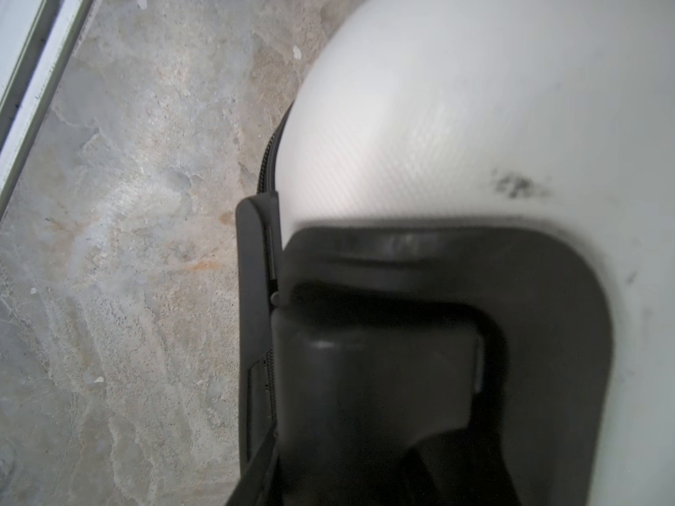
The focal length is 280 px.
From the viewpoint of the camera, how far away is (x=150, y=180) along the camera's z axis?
0.232 meters

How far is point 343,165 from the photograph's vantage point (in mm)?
58

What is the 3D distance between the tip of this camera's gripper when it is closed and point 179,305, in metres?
0.210

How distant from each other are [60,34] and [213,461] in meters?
0.352

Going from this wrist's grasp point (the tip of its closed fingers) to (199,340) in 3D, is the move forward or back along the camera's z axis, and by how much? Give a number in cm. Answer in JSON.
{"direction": "forward", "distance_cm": 16.4}

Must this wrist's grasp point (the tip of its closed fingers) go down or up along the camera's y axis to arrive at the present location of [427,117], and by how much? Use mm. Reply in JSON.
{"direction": "up", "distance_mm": 78}

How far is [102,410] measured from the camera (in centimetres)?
24.5

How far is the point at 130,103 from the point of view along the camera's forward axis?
223 millimetres

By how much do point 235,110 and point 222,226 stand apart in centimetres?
9.0

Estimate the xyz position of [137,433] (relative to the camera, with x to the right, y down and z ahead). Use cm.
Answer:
(-18.4, 15.5, 25.4)

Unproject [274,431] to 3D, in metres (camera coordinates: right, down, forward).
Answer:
(-0.018, 0.048, 0.079)

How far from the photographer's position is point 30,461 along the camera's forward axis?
0.774 feet

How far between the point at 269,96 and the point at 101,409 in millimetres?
293

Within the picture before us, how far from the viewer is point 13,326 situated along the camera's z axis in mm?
221

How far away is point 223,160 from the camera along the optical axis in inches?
9.56

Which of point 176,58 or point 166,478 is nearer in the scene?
point 176,58

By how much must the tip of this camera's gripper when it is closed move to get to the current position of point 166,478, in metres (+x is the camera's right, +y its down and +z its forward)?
(-0.166, 0.149, 0.172)

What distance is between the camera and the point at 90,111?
217 millimetres

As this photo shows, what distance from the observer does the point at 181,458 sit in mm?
266

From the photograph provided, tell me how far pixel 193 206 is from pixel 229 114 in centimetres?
7.7

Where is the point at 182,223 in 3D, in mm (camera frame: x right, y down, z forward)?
(-131, -22, 241)

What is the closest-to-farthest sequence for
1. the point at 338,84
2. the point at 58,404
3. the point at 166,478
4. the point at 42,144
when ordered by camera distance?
the point at 338,84 → the point at 42,144 → the point at 58,404 → the point at 166,478

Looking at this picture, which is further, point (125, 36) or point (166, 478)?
point (166, 478)

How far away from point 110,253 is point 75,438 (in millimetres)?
159

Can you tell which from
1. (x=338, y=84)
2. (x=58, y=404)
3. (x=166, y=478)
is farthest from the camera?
(x=166, y=478)

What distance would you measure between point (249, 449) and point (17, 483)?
0.289 meters
